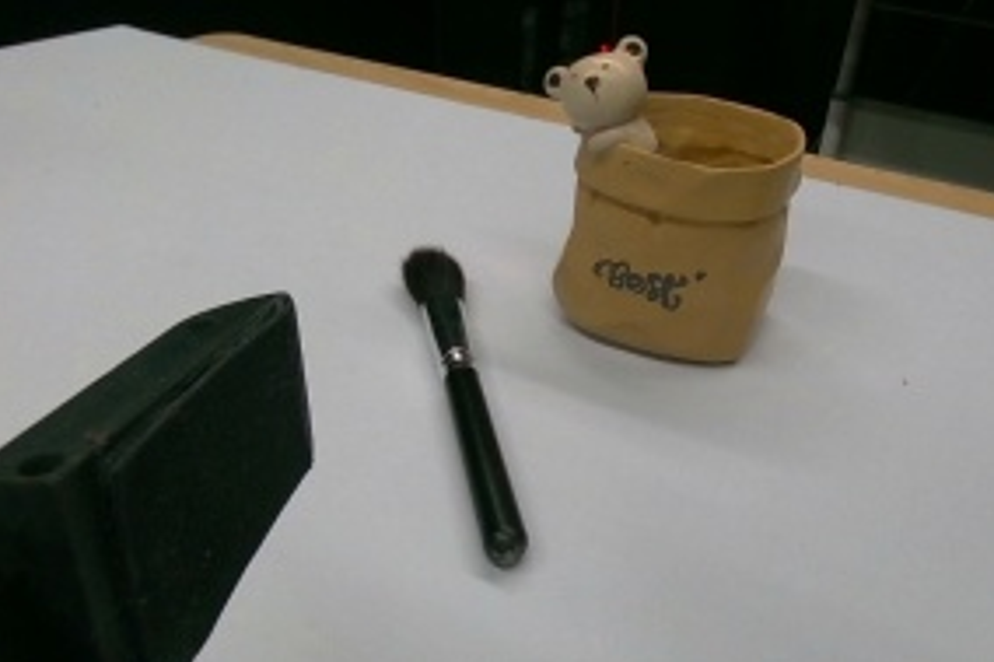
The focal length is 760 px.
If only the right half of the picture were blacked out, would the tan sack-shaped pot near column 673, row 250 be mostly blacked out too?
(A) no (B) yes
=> (B)
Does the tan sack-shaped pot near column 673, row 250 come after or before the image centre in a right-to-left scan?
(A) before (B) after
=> (A)
